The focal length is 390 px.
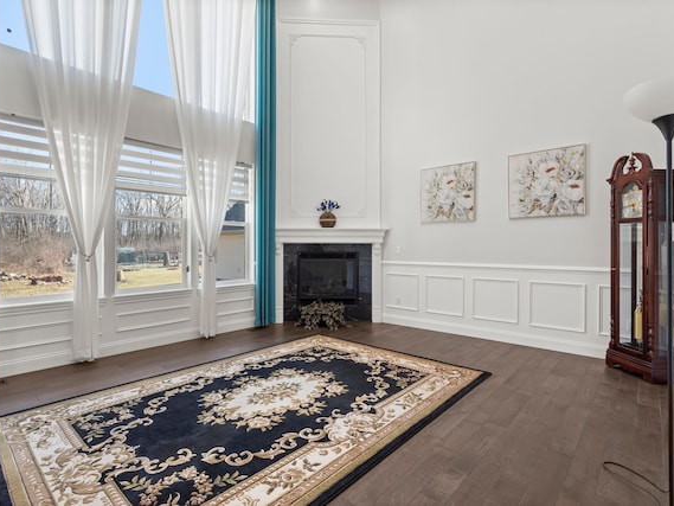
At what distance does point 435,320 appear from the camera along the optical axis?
527cm

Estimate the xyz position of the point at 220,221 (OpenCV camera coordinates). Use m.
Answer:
(-1.51, -0.42, 4.98)

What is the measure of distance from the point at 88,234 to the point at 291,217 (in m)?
2.73

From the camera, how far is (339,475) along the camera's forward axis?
1.96 meters

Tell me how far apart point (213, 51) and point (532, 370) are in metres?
5.16

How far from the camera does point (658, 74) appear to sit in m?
3.77

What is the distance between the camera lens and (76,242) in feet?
12.2

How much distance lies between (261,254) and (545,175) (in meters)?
3.72

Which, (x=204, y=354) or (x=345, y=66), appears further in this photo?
(x=345, y=66)

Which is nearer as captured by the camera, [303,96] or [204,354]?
[204,354]

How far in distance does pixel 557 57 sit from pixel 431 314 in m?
3.36

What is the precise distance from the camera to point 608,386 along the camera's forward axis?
3.21m

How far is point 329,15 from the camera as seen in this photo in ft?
19.1

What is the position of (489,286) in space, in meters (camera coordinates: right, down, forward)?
(1.89, 0.41, 4.81)

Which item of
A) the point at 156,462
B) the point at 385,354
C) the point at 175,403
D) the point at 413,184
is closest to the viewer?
the point at 156,462

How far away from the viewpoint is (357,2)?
5788 mm

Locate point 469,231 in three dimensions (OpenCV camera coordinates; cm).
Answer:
(170, -27, 498)

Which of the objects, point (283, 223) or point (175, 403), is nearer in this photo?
point (175, 403)

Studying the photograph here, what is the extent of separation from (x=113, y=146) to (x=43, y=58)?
906mm

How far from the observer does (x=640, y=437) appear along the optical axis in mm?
2378

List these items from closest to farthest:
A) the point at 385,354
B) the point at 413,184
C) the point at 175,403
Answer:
the point at 175,403 → the point at 385,354 → the point at 413,184

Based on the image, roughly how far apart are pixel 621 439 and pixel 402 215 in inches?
147

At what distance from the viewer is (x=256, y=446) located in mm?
2233
